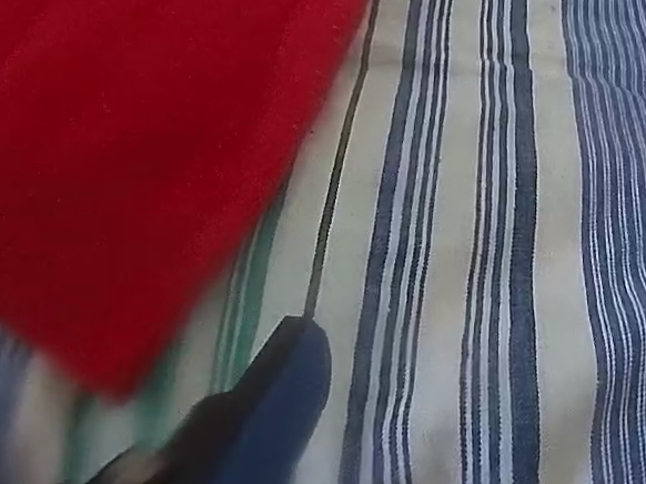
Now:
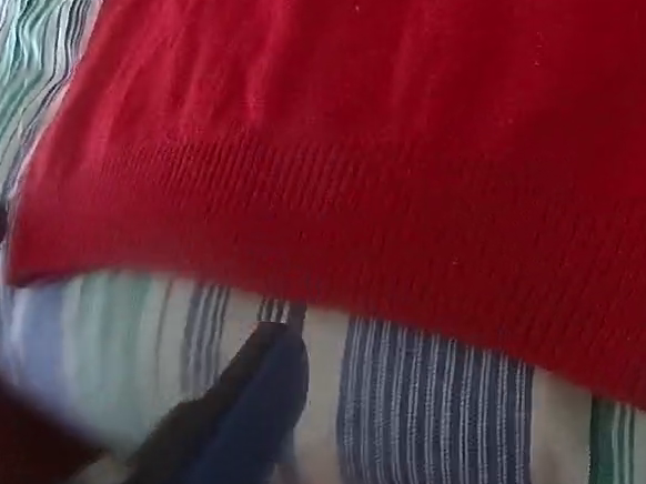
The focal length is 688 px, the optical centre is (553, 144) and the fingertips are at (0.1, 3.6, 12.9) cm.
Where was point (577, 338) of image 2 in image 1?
[74, 334]
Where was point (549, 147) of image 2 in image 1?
[94, 177]
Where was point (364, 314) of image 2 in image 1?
out of view
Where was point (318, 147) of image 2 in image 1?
out of view
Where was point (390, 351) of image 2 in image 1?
out of view
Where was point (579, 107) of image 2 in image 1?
[126, 152]
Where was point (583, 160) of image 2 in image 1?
[116, 195]
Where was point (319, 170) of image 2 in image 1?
out of view
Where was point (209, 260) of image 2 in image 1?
out of view
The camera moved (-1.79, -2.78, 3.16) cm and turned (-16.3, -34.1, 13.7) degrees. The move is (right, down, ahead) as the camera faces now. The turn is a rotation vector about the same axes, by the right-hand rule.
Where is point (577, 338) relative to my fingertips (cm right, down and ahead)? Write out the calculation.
Same point in image 1: (74, 334)
Lens distortion: too large to triangulate
Depth by eye: about 15.1 cm
Right of the camera = (x - centre x) * depth / focal length = (577 - 553) * 15.1 / 688 = 0.5 cm
Down from the camera = (y - centre y) * depth / focal length = (338 - 144) * 15.1 / 688 = 4.3 cm
From the fingertips = (right, down, depth) - fingertips = (0.5, 4.3, 15.1) - (0.1, 3.6, 12.9) = (0.4, 0.7, 2.2) cm
Between the fingers? no
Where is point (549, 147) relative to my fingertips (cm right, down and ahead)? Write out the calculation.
Same point in image 1: (94, 177)
Lens distortion: too large to triangulate
Depth by eye: about 17.4 cm
Right of the camera = (x - centre x) * depth / focal length = (549 - 553) * 17.4 / 688 = -0.1 cm
Down from the camera = (y - centre y) * depth / focal length = (147 - 144) * 17.4 / 688 = 0.1 cm
From the fingertips = (right, down, depth) - fingertips = (-0.1, 0.1, 17.4) - (0.1, 3.6, 12.9) = (-0.2, -3.5, 4.5) cm
Between the fingers? no
